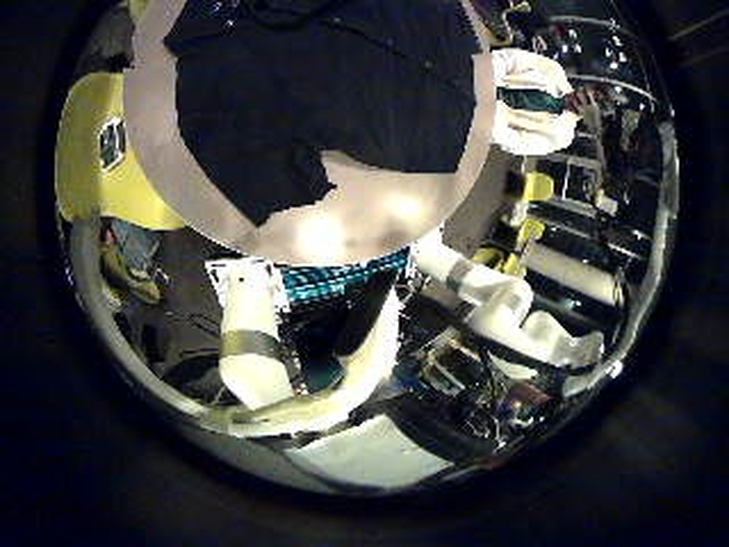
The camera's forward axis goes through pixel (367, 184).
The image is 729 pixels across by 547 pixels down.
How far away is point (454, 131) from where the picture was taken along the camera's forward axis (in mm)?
348

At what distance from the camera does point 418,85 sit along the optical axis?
0.280 meters

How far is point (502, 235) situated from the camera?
251.3cm

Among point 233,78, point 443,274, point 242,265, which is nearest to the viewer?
point 233,78

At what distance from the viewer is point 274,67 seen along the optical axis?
0.171m

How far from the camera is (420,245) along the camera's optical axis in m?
0.450

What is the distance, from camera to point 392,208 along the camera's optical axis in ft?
1.027

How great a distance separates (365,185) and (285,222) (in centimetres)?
13.2

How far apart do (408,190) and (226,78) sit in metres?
0.333

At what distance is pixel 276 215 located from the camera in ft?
0.713

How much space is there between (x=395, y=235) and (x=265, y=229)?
0.761ft

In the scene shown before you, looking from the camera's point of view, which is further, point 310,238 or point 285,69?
point 310,238

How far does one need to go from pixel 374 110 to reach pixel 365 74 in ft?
0.191

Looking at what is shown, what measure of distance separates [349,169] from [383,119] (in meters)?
0.096

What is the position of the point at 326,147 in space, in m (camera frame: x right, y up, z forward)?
(-0.051, 0.048, 0.214)

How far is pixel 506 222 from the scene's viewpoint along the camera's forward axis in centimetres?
248.6

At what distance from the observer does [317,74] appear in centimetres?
20.1

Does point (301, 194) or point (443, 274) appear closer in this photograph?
point (301, 194)

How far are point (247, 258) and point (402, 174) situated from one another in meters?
0.314

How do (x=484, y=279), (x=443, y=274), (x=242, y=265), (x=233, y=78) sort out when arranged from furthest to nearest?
(x=443, y=274)
(x=484, y=279)
(x=242, y=265)
(x=233, y=78)

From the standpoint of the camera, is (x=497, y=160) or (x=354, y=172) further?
(x=497, y=160)

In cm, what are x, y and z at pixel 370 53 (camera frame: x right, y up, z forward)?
(0.4, 20.3, 22.6)

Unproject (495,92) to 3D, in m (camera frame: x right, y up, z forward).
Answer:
(0.426, 0.307, 0.442)
